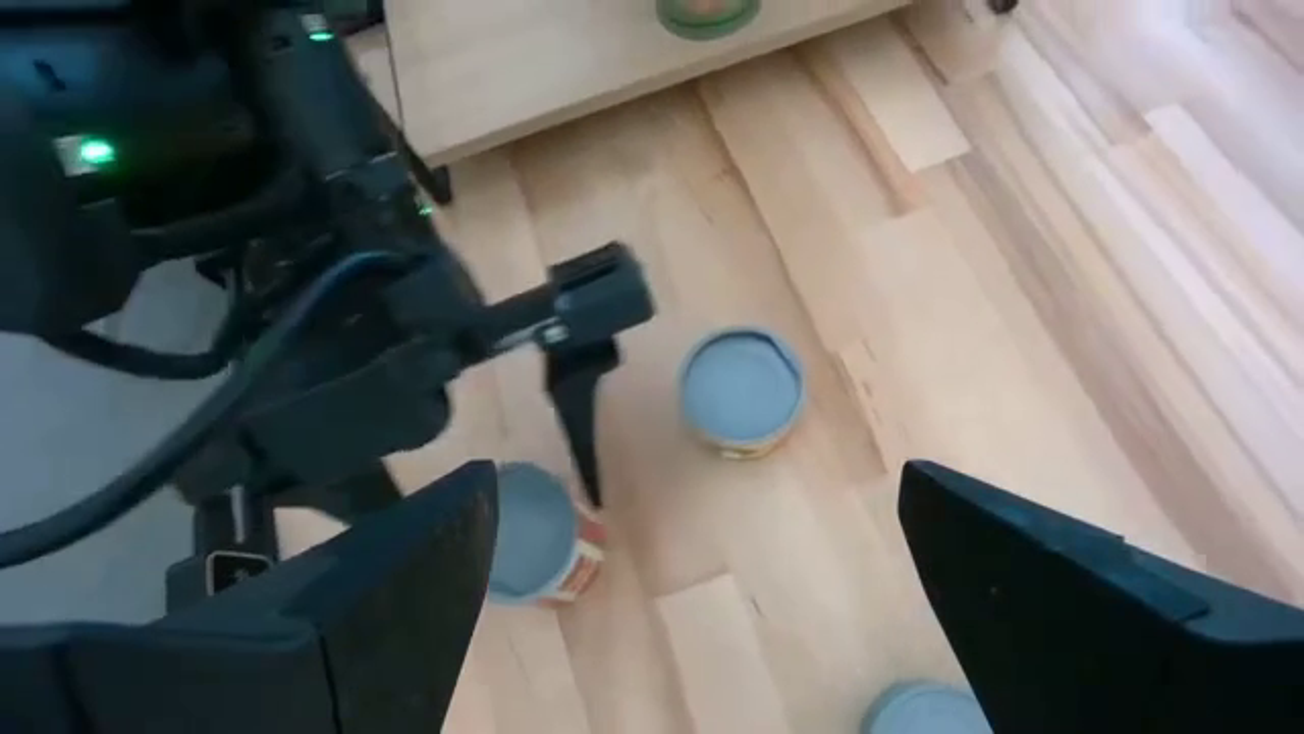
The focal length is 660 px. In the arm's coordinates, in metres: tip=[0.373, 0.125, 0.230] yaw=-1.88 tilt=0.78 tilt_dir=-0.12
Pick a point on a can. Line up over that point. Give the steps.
Can: pixel (551, 543)
Spot straight below the gripper: (757, 598)
Error right in the picture ≈ -0.090 m
Error up in the picture ≈ 0.021 m
Picture right, in the arm's axes = (cos(yaw), sin(yaw)) = (cos(-1.88), sin(-1.88)) = (-0.304, -0.953)
Picture up, in the arm's axes = (-sin(yaw), cos(yaw)) = (0.953, -0.304)
Move = error right · picture right + error up · picture up = -0.090 · (-0.304, -0.953) + 0.021 · (0.953, -0.304) = (0.047, 0.079) m
Goal = tip + move = (0.373, 0.125) + (0.047, 0.079) = (0.420, 0.204) m
Distance to move = √(0.047² + 0.079²) = 0.092 m
Lined up to begin with (within 0.02 m)? 0.092 ≥ 0.02, so no
